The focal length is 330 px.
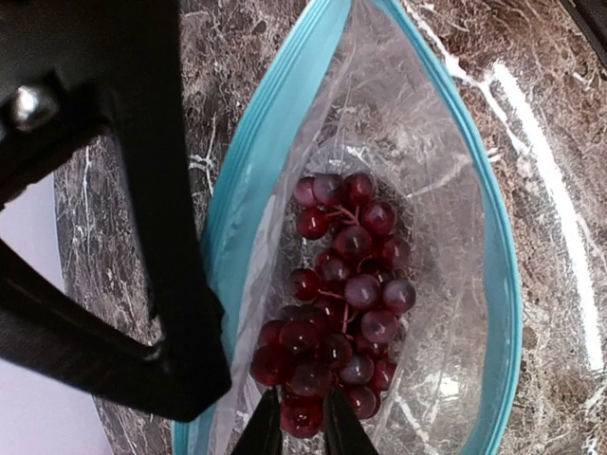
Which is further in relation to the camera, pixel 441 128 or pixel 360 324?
pixel 441 128

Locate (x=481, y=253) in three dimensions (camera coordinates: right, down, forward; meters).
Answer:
(0.117, 0.016, 0.182)

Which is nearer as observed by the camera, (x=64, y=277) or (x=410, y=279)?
(x=410, y=279)

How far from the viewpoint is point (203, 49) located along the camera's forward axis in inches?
11.76

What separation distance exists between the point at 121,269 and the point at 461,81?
0.390 m

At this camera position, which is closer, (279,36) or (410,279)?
(410,279)

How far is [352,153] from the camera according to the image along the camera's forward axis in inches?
8.79

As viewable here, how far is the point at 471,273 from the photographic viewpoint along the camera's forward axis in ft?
0.605

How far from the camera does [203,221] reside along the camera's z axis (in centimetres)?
28.7

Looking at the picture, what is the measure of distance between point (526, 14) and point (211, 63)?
0.285 metres

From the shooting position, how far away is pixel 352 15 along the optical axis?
0.725ft

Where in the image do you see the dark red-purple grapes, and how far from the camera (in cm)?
(346, 275), 18.3 cm

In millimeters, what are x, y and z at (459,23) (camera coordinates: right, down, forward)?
(120, -150, 183)

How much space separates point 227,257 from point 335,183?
0.454ft

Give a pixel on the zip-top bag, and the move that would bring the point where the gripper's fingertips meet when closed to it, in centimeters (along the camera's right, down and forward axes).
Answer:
(446, 180), offset (9.5, -8.5, 10.1)

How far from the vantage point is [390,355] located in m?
0.207

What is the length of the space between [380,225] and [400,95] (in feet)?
0.323

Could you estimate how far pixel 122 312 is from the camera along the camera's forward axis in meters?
0.350

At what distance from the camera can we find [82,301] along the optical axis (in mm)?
404
